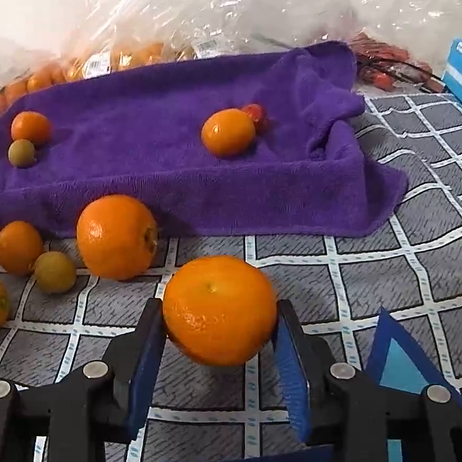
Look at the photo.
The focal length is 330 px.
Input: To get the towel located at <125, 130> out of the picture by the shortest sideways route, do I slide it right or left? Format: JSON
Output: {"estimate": "left"}
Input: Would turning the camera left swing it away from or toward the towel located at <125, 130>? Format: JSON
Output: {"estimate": "toward"}
